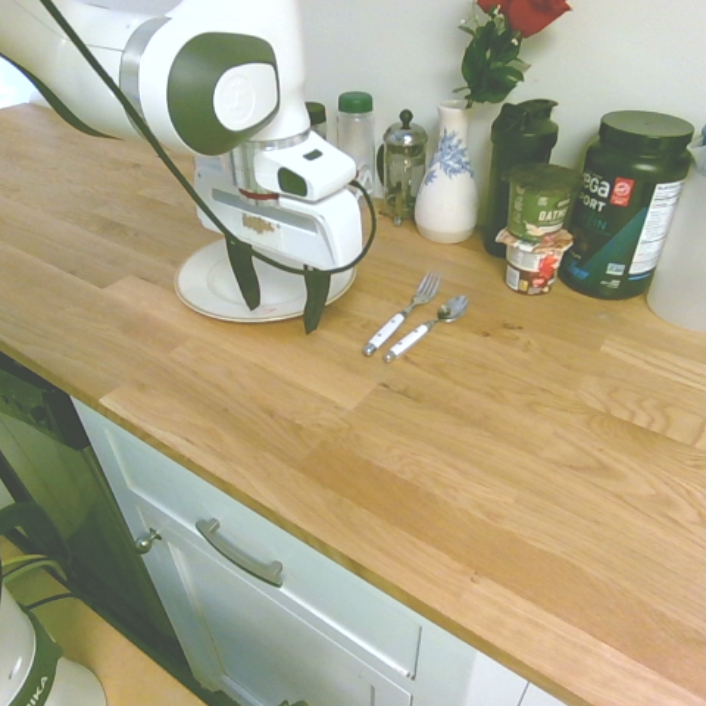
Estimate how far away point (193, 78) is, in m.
0.398
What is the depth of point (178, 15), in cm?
41.3
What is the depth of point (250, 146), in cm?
51.2
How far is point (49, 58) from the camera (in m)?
0.423
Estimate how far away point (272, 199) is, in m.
0.557
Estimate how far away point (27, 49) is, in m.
0.406
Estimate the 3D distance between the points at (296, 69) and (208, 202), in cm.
18.6
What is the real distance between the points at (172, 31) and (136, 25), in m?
0.036
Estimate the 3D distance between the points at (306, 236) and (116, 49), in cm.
21.8
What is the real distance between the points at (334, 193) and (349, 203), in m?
0.017
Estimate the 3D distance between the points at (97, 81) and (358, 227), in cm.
24.3
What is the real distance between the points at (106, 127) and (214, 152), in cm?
9.4
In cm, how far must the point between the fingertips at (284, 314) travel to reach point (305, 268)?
9.5
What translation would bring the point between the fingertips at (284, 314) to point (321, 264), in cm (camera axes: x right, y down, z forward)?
5.0, -4.4, -9.2
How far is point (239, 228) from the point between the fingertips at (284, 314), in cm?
11.5
